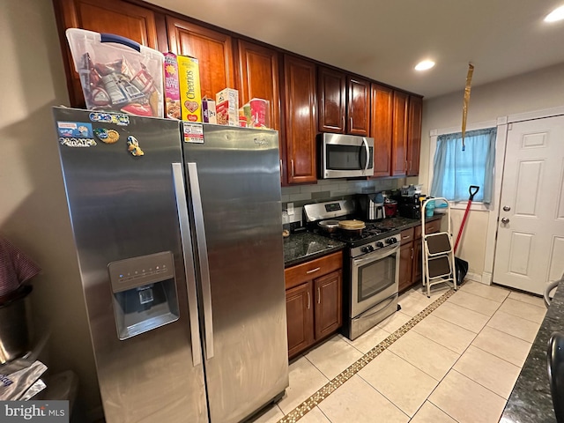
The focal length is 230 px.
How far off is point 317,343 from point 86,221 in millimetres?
1968

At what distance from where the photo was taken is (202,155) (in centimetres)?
109

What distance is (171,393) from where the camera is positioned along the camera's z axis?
112cm

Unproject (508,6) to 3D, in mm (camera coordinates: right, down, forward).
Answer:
(1408, -1271, 1410)

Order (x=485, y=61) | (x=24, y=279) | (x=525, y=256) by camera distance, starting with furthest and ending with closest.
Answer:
(x=525, y=256) → (x=485, y=61) → (x=24, y=279)

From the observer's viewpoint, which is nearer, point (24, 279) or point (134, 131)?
point (134, 131)

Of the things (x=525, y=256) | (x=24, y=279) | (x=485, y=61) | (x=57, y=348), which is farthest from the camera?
(x=525, y=256)

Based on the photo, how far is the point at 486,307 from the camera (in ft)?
8.23

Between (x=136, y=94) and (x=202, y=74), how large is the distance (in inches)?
24.6

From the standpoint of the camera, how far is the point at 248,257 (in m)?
1.29

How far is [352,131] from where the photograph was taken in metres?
2.39

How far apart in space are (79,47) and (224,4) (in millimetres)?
823

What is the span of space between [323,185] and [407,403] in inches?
77.3

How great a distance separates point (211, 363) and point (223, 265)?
1.75ft

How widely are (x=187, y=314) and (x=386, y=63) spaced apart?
8.47 feet

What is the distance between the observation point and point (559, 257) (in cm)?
249

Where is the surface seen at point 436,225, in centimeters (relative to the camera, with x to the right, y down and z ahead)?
(211, 19, 309)

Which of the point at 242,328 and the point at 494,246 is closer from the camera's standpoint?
the point at 242,328

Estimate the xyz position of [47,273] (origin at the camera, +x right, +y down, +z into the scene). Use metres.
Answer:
(-1.37, 0.36, 1.33)

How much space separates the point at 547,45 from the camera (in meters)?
1.91

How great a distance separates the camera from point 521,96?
8.31 ft

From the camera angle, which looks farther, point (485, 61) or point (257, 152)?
point (485, 61)

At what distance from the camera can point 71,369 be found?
4.64ft
